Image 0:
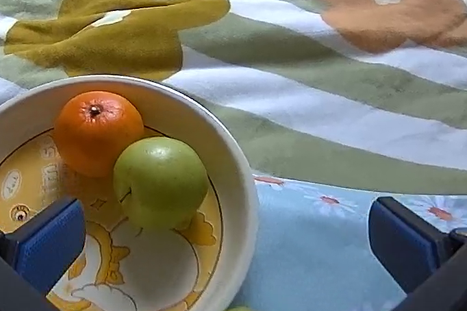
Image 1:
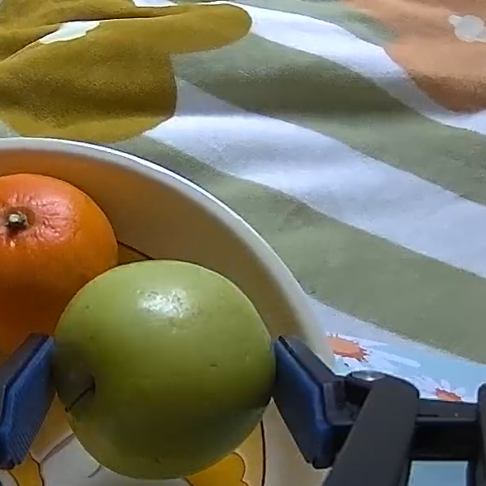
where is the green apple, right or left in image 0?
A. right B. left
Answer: B
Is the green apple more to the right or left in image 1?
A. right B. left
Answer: B
